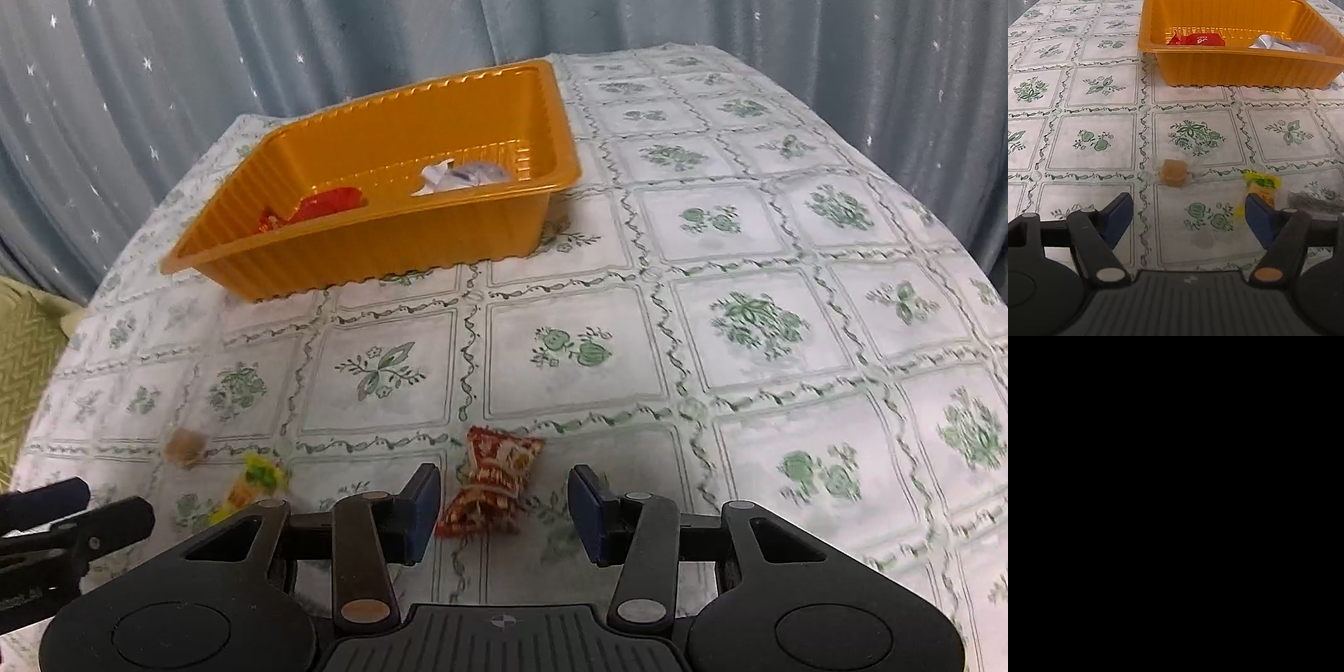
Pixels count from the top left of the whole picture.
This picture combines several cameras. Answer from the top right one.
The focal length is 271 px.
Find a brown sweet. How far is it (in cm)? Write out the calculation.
Pixel: (1173, 172)
Endpoints: (1159, 171), (1188, 174)
Size in the image = √((1188 − 1159)² + (174 − 171)²) = 29 px
True size ≈ 2.4 cm
Distance = focal length × true size / size in the image = 271 × 2.4 / 29 = 22.4 cm
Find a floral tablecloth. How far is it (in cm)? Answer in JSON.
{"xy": [1095, 142], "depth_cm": 25.0}
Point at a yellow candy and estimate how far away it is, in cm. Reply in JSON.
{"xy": [1263, 186], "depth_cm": 21.5}
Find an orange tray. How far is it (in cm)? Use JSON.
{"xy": [1232, 74], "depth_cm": 29.7}
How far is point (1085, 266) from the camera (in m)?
0.062
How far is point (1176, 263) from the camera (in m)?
0.177
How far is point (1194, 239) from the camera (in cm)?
19.1
